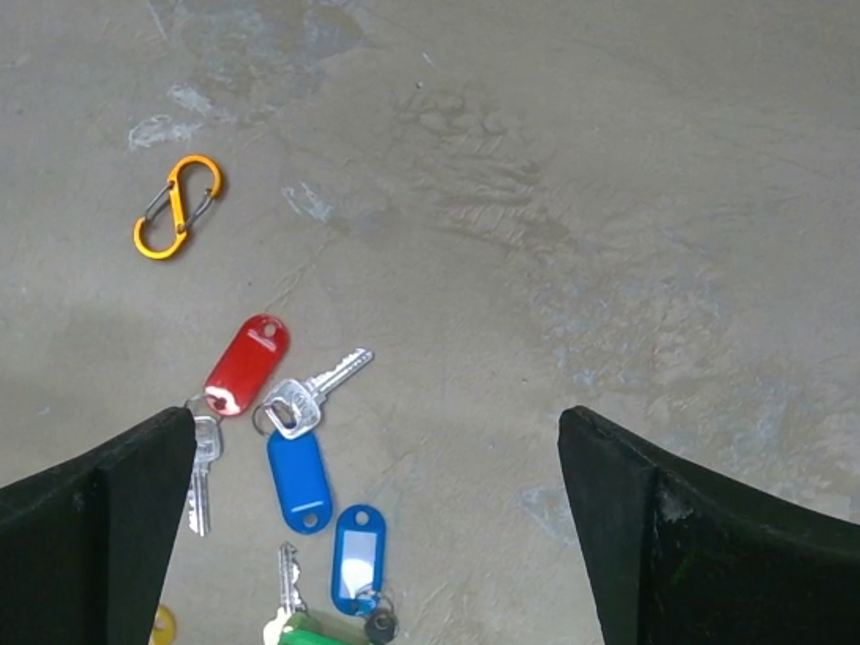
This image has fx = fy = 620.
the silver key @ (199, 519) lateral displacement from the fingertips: left 79 millimeters
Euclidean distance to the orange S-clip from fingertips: 177 millimeters
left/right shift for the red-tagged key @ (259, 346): left 52 millimeters
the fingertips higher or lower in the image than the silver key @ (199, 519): higher
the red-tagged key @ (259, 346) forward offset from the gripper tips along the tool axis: 93 millimeters
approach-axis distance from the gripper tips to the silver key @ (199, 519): 34 millimeters
